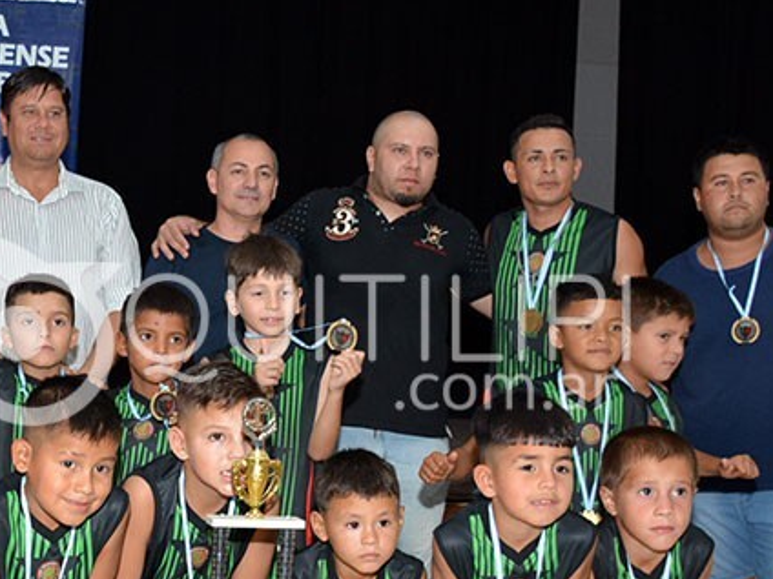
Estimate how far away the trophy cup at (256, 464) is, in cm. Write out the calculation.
Endpoints: (256, 397), (256, 516)
Actual span ≈ 23.1 cm
Span in the image = 516 - 397 = 119 px
Focal length ≈ 1450 px
Distance = focal length · actual span / span in the image = 1450 · 23.1 / 119 = 281.5 cm
